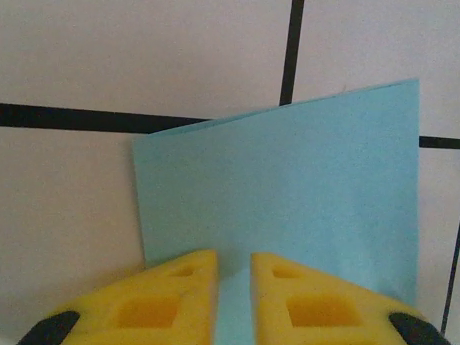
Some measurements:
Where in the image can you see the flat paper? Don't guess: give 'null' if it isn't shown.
308,174
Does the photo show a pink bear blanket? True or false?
False.
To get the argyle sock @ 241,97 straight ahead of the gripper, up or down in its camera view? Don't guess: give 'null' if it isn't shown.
null
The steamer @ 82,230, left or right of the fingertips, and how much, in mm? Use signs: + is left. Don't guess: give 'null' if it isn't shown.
null
